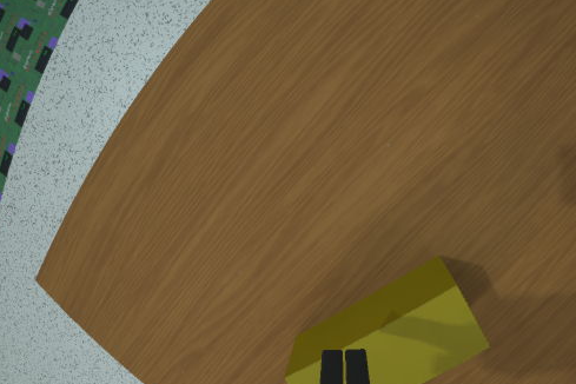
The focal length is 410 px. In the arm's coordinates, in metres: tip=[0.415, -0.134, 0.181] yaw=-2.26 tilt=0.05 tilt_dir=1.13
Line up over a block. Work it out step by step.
Block: at (394, 336)
Spot straight below the gripper: (349, 276)
Error right in the image ≈ 0.022 m
Error up in the image ≈ -0.014 m
Image right, in the arm's axes = (cos(yaw), sin(yaw)) = (cos(-2.26), sin(-2.26)) = (-0.636, -0.772)
Image up, in the arm's axes = (-sin(yaw), cos(yaw)) = (0.772, -0.636)
Move = error right * image right + error up * image up = 0.022 * (-0.636, -0.772) + (-0.014) * (0.772, -0.636) = (-0.025, -0.008) m
Goal = tip + move = (0.415, -0.134) + (-0.025, -0.008) = (0.390, -0.142) m
Distance to move = sqrt((-0.025)^2 + (-0.008)^2) = 0.026 m
Already lined up (within 0.02 m)? 0.026 >= 0.02, so no
